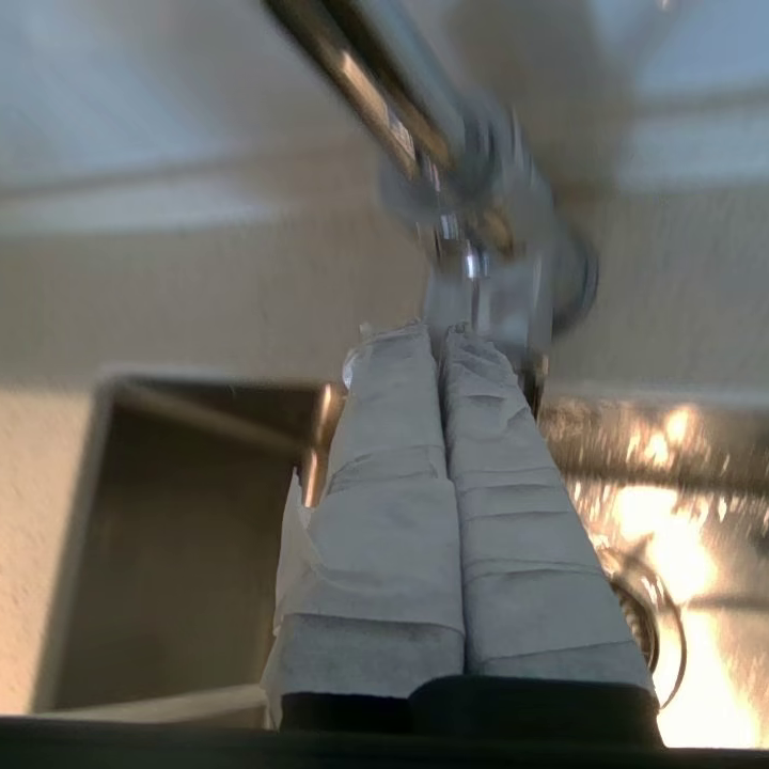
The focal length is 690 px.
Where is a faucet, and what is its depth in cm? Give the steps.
Location: (464, 185)
Opposite edges: (384, 205), (518, 126)
Size in the image = sqrt((518 - 384)^2 + (205 - 126)^2) = 156 px
Real size: about 4.5 cm
Depth = focal length * real size / size in the image = 690 * 4.5 / 156 = 19.9 cm
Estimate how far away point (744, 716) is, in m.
0.410
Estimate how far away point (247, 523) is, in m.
0.518
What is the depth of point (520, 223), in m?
0.218
